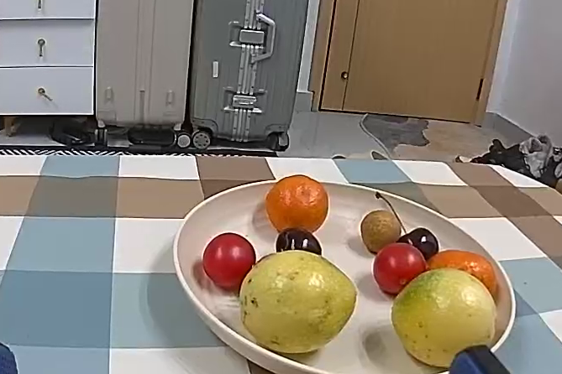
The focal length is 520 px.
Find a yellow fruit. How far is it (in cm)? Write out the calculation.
Location: (297, 300)
Endpoints: (257, 264), (332, 339)
Apparent size = sqrt((332 - 257)^2 + (339 - 264)^2) = 106 px
Physical size: about 4.8 cm
Distance = focal length * physical size / apparent size = 520 * 4.8 / 106 = 23.5 cm
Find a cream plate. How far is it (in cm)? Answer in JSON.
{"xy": [363, 361], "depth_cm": 24.1}
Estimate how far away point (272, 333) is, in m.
0.222
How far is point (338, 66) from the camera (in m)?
2.146
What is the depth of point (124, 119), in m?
1.630
